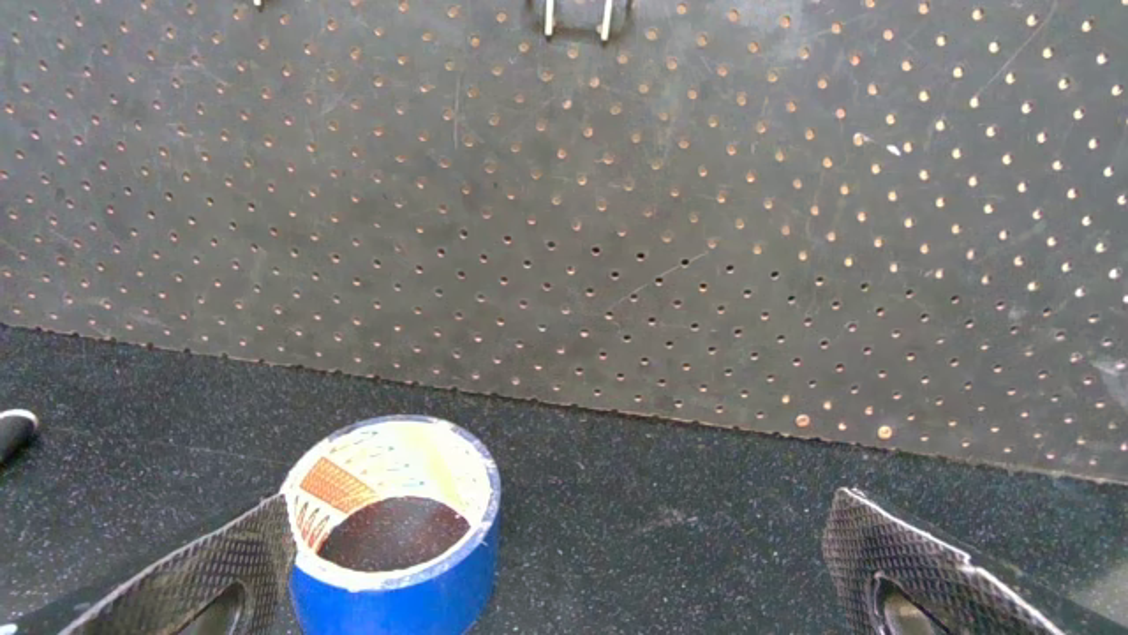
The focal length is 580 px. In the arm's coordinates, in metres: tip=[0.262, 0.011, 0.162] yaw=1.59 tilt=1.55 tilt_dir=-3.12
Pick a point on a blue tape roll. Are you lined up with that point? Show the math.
Blue tape roll: at (392, 522)
Where the gripper would land if lowered straight down: below the image
Gap right in the image ≈ -0.072 m
Gap up in the image ≈ 0.128 m
Image right, in the arm's axes = (cos(yaw), sin(yaw)) = (cos(1.59), sin(1.59)) = (-0.019, 1.000)
Image up, in the arm's axes = (-sin(yaw), cos(yaw)) = (-1.000, -0.019)
Move = gap right · image right + gap up · image up = -0.072 · (-0.019, 1.000) + 0.128 · (-1.000, -0.019) = (-0.127, -0.074) m
Goal = tip + move = (0.262, 0.011) + (-0.127, -0.074) = (0.135, -0.063) m
Distance to move = √((-0.127)² + (-0.074)²) = 0.147 m
Lined up (within 0.02 m)? 0.147 ≥ 0.02, so no
